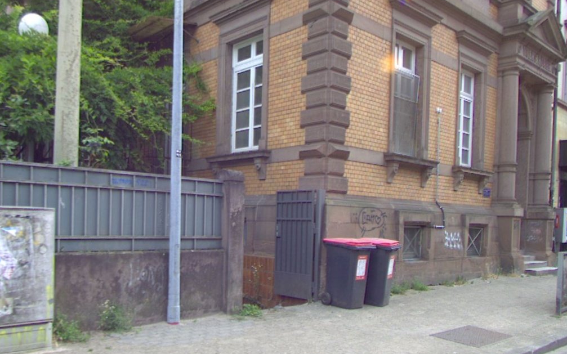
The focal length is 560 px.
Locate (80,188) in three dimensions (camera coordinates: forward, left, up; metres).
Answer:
(6.09, 2.29, -0.11)

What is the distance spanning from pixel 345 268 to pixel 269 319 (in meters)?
2.03

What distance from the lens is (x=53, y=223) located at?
18.9ft

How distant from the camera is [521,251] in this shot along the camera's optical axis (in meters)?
15.3

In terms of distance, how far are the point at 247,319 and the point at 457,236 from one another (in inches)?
289

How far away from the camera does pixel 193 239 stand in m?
7.34

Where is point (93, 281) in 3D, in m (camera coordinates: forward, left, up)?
(6.06, 2.15, -1.13)

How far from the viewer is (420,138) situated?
12.7 metres

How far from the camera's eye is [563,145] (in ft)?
64.8

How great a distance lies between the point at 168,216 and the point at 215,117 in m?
5.60

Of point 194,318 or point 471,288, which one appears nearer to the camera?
point 194,318

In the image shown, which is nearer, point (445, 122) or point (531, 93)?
point (445, 122)

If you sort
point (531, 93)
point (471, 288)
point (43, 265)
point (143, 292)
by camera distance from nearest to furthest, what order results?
point (43, 265)
point (143, 292)
point (471, 288)
point (531, 93)

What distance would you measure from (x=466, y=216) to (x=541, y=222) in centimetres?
479

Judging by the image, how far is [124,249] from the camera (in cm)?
641

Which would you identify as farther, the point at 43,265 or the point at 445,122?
the point at 445,122

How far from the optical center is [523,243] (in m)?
17.6

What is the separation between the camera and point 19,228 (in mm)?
4965

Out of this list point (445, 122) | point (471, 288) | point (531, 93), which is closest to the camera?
point (471, 288)

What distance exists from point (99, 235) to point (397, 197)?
6988mm

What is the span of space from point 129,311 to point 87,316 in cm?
56

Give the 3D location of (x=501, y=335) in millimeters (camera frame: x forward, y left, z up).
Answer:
(8037, -2886, -2064)

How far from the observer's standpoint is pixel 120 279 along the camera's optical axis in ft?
20.7
